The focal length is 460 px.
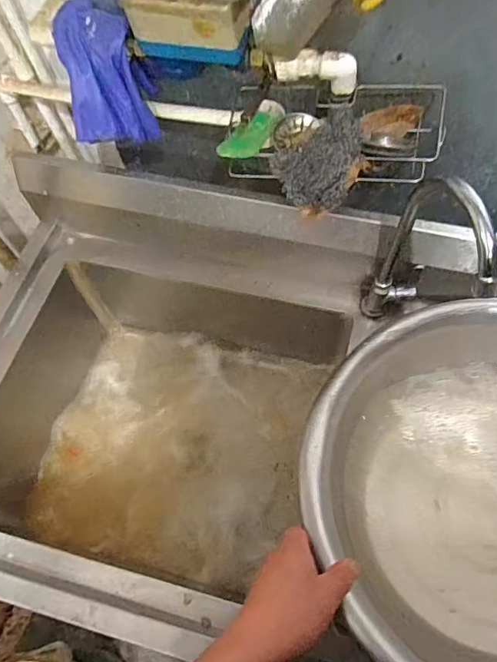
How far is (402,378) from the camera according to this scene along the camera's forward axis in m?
0.611

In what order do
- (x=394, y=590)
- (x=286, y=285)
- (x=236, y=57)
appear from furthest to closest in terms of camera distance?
(x=286, y=285) > (x=236, y=57) > (x=394, y=590)

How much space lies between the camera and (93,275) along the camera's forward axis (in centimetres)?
87.1

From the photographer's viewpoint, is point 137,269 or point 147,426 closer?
point 137,269

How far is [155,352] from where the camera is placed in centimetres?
94.3

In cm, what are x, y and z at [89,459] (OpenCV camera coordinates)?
(-29.3, 24.0, 83.6)

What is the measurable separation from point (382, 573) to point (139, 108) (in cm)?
68.3

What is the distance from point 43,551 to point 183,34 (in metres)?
0.644

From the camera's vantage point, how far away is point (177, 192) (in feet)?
2.270

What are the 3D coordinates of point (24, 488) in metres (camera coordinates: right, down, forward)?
(-0.389, 0.277, 0.785)

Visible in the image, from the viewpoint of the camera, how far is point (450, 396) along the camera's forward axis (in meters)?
0.602

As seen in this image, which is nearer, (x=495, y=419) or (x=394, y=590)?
(x=394, y=590)

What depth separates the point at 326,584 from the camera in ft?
1.253

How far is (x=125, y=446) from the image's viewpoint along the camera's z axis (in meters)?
0.851

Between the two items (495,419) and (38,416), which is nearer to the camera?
(495,419)

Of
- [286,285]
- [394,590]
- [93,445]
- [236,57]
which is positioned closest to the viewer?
[394,590]

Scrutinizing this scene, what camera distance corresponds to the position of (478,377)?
60.4cm

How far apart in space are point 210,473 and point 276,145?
1.823ft

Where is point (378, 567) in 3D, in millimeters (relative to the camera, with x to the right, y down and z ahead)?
(153, 280, 513)

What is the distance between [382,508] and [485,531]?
0.390 ft

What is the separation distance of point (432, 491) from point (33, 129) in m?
0.912

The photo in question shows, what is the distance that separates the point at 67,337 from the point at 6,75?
427 mm

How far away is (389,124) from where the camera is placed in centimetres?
60.5
